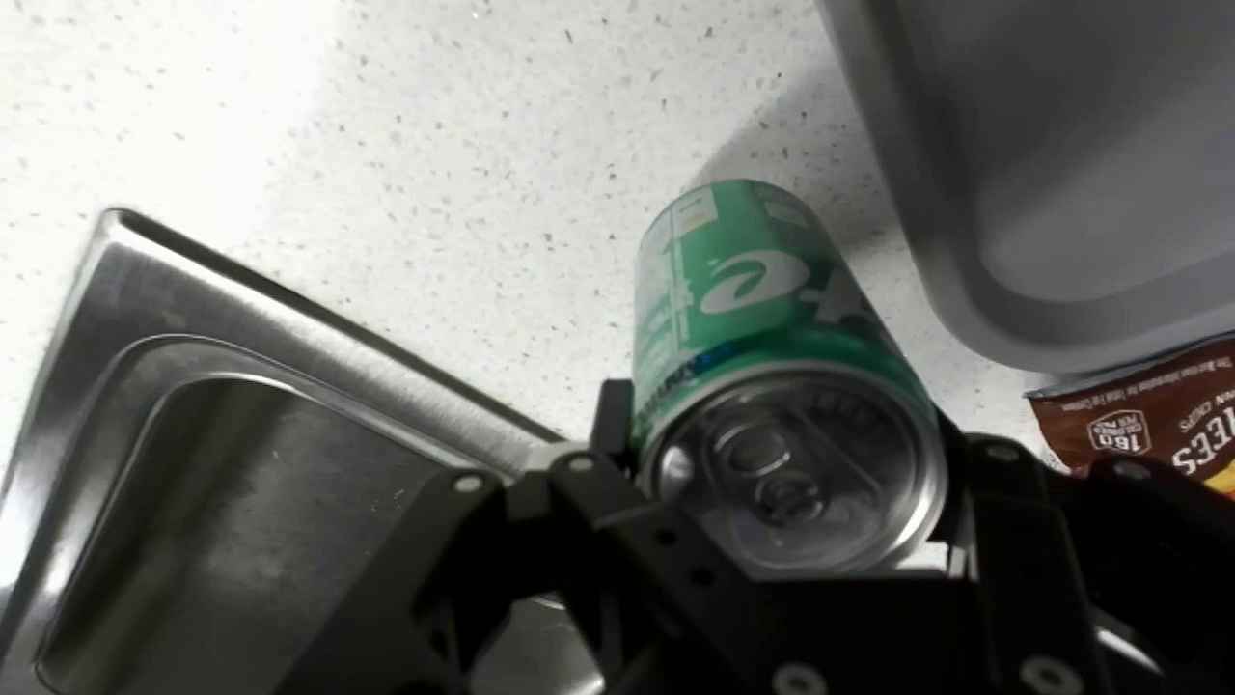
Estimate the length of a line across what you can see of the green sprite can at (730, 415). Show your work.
True span: about 5.4 cm
Opposite edges: (640, 472), (880, 321)
Apparent span = sqrt((880 - 640)^2 + (472 - 321)^2) = 284 px
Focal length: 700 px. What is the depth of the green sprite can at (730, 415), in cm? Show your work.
Distance = focal length * true span / apparent span = 700 * 5.4 / 284 = 13.3 cm
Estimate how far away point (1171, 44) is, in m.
0.193
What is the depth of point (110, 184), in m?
0.233
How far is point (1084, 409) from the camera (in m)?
0.238
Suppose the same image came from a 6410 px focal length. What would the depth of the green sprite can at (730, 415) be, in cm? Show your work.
Distance = focal length * true span / apparent span = 6410 * 5.4 / 284 = 121.9 cm
